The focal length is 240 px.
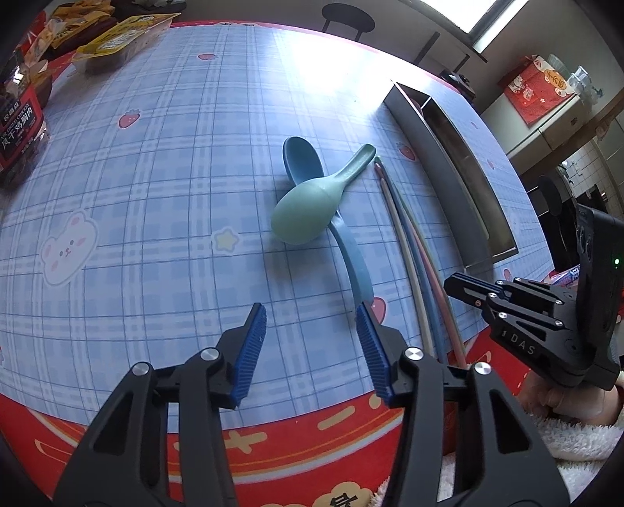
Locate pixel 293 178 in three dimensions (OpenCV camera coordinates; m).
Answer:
(-0.014, -0.054, 0.174)

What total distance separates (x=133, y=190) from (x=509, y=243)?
406mm

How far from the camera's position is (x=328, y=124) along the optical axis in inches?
9.36

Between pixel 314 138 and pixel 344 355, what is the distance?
0.197m

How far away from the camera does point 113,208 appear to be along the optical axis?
0.134m

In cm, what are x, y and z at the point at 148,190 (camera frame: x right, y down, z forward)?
(-12.5, -4.5, 14.9)

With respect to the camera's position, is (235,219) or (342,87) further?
(342,87)

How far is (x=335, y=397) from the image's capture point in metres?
0.142

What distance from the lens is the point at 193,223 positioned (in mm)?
153

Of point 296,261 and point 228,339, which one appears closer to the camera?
point 228,339

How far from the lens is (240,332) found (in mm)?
87

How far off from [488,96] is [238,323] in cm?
236.3

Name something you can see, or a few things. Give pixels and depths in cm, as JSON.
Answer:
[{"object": "teal-green spoon", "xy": [307, 210], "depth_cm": 15.5}, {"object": "blue spoon", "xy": [304, 160], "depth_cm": 18.7}]

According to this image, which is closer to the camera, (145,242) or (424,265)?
(145,242)

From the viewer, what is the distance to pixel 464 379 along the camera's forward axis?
0.061m

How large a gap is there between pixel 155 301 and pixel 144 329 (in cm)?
2.1

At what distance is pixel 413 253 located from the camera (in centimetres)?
20.6

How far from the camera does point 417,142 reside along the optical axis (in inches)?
10.46
